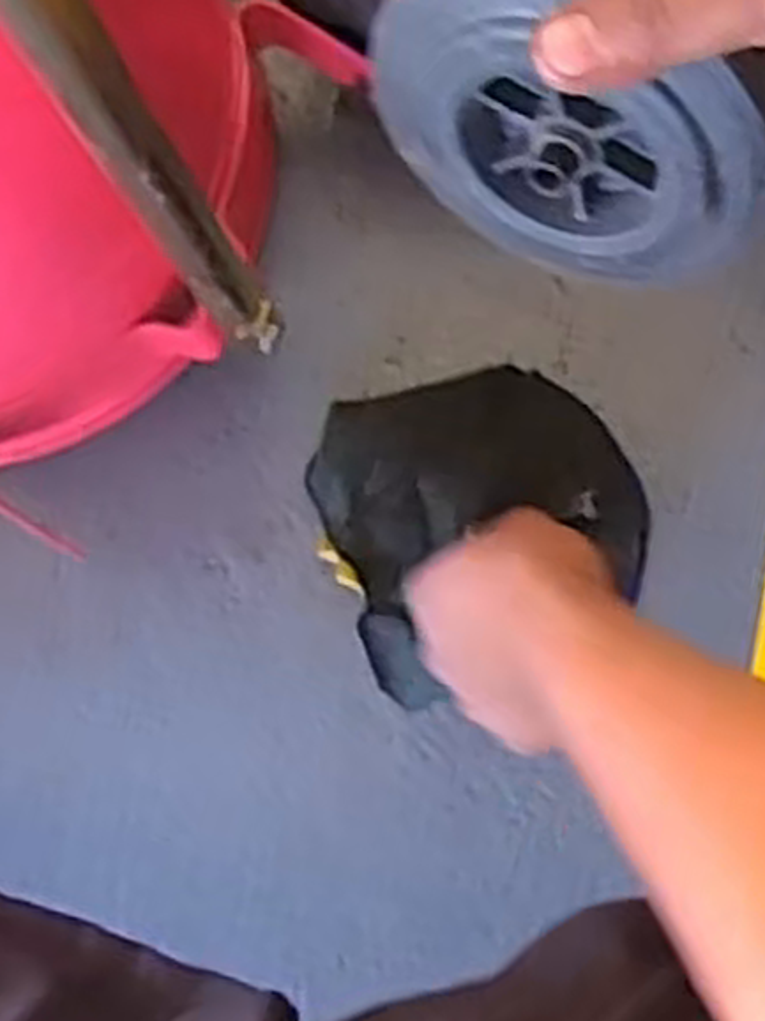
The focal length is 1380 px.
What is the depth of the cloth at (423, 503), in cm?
67.0
